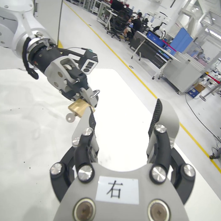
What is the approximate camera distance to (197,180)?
0.354m

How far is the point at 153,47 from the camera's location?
2.584 m

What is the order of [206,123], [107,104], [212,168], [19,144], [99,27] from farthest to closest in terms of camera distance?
[99,27], [206,123], [212,168], [107,104], [19,144]

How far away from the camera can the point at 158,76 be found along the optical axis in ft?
9.514

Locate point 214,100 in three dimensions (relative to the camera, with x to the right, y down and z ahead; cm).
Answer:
(440.3, -40.5, 366.9)

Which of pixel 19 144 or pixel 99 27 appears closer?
pixel 19 144

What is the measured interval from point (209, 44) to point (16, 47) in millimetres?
3670

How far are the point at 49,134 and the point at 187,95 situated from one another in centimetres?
363.3

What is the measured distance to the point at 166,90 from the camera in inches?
97.92

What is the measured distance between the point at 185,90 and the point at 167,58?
3.324 ft

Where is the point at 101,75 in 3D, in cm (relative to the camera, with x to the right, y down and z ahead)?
(-4.8, -19.8, 56.2)

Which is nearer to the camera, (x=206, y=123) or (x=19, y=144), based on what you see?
(x=19, y=144)

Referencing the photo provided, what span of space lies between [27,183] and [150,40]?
10.564ft

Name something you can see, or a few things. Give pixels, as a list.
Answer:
- key (69, 117)

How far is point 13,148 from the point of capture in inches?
9.90

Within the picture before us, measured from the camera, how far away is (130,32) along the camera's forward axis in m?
3.832

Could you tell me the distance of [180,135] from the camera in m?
1.591

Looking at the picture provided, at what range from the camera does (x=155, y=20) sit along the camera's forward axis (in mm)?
3016
